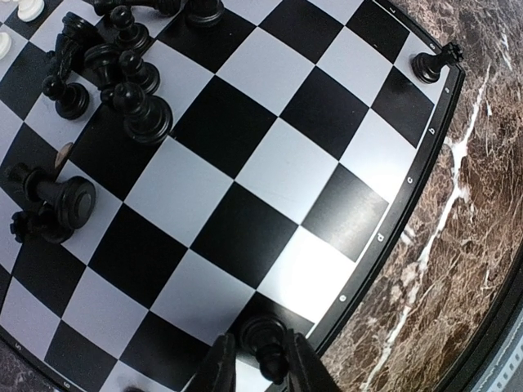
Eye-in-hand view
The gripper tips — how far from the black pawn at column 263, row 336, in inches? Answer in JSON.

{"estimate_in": 0.2}

